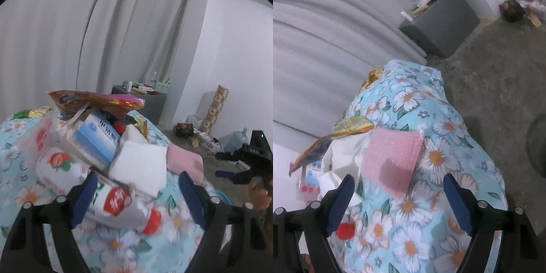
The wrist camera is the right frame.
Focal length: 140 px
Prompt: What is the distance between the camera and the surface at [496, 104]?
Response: ~597 mm

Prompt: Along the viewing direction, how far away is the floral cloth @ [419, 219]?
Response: ~130 mm

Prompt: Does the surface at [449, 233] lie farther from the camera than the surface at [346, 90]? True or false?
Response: false

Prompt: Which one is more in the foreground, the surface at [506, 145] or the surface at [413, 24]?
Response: the surface at [506, 145]

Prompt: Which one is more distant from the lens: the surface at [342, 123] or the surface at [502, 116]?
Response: the surface at [502, 116]

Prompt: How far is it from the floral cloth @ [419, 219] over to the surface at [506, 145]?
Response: ~565 mm

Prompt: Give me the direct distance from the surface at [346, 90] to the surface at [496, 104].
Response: ~1114 mm

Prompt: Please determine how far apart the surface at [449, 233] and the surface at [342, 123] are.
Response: ~317 mm

